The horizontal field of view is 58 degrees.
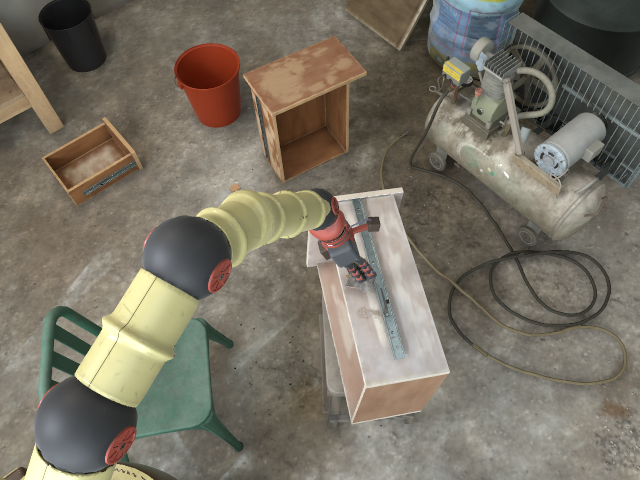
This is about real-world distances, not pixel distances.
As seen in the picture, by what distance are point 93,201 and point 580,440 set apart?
80.94 inches

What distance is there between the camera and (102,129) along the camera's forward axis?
8.281ft

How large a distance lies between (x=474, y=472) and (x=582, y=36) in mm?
1874

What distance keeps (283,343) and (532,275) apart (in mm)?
973

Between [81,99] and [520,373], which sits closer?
[520,373]

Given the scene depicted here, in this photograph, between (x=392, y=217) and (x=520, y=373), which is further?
(x=520, y=373)

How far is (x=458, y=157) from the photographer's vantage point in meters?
2.223

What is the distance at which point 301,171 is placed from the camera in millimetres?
2456

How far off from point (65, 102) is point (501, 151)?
6.563 feet

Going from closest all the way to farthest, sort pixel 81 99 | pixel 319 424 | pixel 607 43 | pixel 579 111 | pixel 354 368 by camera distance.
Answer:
pixel 354 368
pixel 319 424
pixel 579 111
pixel 607 43
pixel 81 99

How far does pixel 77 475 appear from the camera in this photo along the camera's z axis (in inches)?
25.71

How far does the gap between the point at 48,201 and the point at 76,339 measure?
3.432 ft

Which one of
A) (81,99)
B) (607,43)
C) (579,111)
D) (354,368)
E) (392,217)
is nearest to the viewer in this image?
(392,217)

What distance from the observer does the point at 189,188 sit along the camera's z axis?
2442 millimetres

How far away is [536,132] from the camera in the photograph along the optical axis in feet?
7.092

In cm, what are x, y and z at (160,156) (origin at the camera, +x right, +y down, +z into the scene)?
(-70.4, -36.9, 253.7)

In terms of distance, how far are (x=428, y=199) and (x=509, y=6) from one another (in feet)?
2.834

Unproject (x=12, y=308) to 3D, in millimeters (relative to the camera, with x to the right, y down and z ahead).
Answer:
(-1169, 260, 2183)

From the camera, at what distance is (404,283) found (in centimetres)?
138.5

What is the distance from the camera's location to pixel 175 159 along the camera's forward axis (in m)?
2.525

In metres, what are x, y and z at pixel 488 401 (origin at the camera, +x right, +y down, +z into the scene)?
(0.570, 0.546, 1.944)

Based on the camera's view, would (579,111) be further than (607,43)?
No

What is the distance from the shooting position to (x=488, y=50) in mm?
1976
